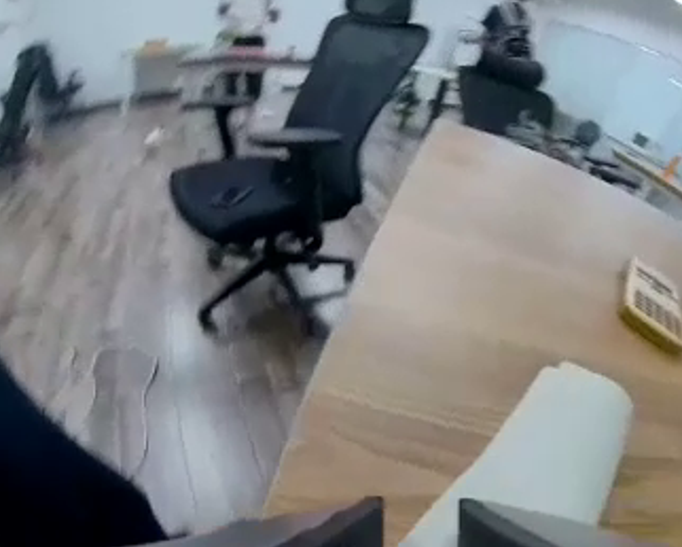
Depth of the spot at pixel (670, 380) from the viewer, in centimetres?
16.2 cm.
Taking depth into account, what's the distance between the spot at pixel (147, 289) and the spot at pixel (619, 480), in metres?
1.681 m.
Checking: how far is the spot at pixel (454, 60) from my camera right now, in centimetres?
522.6 cm.
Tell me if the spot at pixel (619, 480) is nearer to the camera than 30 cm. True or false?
True.
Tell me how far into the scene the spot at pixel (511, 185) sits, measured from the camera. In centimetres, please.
45.3 cm.
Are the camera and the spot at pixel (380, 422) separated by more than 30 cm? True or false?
False.
